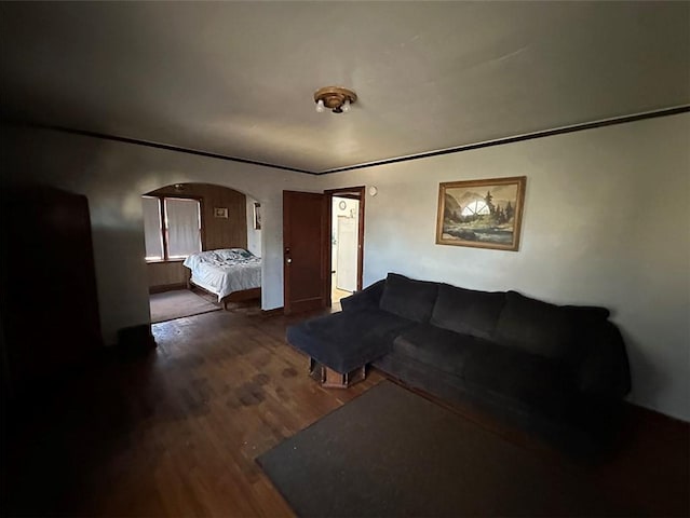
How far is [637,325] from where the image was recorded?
7.56ft

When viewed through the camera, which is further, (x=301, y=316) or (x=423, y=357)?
(x=301, y=316)

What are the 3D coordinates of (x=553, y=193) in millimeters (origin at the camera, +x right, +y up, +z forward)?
(1866, 585, 2644)

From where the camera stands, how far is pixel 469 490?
1655 mm

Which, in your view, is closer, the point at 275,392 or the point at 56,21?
the point at 56,21

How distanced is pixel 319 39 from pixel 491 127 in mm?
1861

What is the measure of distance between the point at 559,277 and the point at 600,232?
1.58ft

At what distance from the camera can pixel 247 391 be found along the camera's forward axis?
2.57m

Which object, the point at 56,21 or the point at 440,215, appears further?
the point at 440,215

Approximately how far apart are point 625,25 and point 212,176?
151 inches

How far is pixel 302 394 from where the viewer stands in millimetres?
2542

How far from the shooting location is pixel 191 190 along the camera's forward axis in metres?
6.25

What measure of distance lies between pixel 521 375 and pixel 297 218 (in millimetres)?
3568

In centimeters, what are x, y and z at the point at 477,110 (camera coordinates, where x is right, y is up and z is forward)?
(98, 110, 219)

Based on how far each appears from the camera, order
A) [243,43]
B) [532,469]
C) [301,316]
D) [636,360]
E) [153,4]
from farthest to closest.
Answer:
[301,316] → [636,360] → [532,469] → [243,43] → [153,4]

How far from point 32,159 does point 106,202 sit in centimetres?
115

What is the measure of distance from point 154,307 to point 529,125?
18.8ft

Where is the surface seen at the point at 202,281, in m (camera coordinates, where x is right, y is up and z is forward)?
(-2.61, -0.41, 5.38)

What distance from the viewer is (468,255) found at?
3262mm

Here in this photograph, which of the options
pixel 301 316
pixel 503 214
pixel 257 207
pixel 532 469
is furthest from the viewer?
pixel 257 207

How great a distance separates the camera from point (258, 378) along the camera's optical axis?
2.78 meters

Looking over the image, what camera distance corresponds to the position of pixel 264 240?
176 inches

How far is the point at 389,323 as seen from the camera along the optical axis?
309cm
